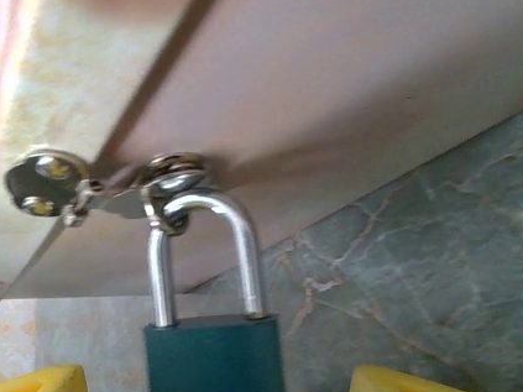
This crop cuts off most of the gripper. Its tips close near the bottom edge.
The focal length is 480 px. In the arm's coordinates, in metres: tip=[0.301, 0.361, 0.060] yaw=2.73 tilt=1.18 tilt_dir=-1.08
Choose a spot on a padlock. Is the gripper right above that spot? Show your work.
Padlock: pixel (215, 390)
Where the gripper would land: (219, 388)
Error right in the picture ≈ 0.010 m
Error up in the picture ≈ 0.002 m
Picture right, in the arm's axes = (cos(yaw), sin(yaw)) = (cos(2.73), sin(2.73)) = (-0.916, 0.400)
Picture up, in the arm's axes = (-sin(yaw), cos(yaw)) = (-0.400, -0.916)
Move = error right * picture right + error up * picture up = 0.010 * (-0.916, 0.400) + 0.002 * (-0.400, -0.916) = (-0.010, 0.002) m
New position = tip + move = (0.301, 0.361) + (-0.010, 0.002) = (0.291, 0.363) m
Distance to move = sqrt((-0.010)^2 + 0.002^2) = 0.010 m
Lined up (within 0.02 m)? 0.010 < 0.02, so yes
